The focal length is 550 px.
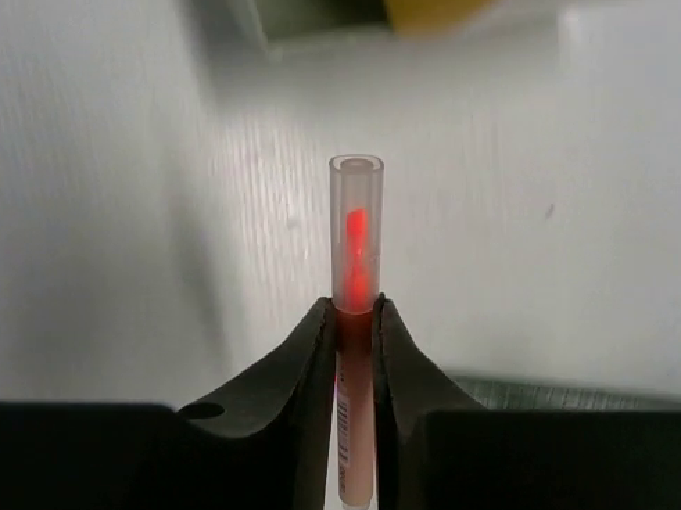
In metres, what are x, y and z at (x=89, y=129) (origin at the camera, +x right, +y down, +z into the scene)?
(-0.127, -0.064, 0.283)

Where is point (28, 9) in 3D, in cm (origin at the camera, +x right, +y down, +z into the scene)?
(-15.1, -12.0, 27.2)

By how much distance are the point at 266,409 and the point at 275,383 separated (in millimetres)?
13

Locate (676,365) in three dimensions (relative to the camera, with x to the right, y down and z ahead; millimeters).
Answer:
(265, 87, 408)

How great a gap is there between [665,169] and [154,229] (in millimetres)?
358

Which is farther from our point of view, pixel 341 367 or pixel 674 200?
pixel 674 200

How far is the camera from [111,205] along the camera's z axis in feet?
0.950

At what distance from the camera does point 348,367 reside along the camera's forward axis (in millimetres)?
135

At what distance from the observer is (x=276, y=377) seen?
9.0 cm

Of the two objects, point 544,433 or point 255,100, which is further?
point 255,100

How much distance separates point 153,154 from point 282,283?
98 mm

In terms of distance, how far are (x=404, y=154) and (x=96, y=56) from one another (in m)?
0.174

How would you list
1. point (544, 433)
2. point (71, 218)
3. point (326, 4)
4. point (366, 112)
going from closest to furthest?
point (544, 433) < point (326, 4) < point (71, 218) < point (366, 112)

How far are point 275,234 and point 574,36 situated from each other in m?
0.243

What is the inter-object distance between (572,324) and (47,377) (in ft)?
1.077

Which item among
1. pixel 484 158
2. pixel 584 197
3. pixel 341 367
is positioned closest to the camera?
pixel 341 367

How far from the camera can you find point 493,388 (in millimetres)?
361

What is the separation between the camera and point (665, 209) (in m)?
0.392

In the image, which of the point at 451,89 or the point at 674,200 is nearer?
the point at 451,89

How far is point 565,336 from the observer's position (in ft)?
1.236

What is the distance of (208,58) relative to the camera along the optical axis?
0.296m

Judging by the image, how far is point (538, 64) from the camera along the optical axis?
1.150 ft

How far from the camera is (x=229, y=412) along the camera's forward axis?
0.074 metres
